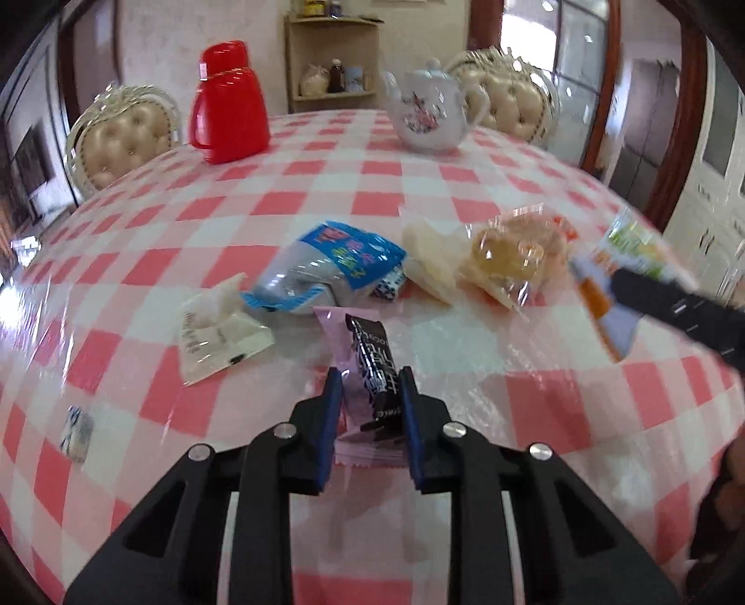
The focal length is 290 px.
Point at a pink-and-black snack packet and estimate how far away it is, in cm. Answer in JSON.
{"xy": [368, 373], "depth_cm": 10.9}
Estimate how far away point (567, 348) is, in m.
0.17
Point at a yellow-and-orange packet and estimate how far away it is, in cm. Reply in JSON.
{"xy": [601, 289], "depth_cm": 10.1}
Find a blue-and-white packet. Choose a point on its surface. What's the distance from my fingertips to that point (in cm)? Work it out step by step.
Where the fingertips would meet: pixel (370, 381), depth ≈ 13.1 cm
Blue-and-white packet: pixel (326, 270), depth ≈ 15.7 cm
Ahead = object depth - fingertip depth = 15.7 - 13.1 = 2.6 cm
Right of the fingertips ≈ -2.5 cm
Down from the fingertips ≈ -5.4 cm
Total distance = √(ahead² + right² + down²) = √(2.6² + (-2.5)² + (-5.4)²) = 6.5 cm
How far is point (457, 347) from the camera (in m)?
0.17
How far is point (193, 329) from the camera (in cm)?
14.7
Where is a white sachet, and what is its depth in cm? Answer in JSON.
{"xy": [219, 335], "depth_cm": 15.0}
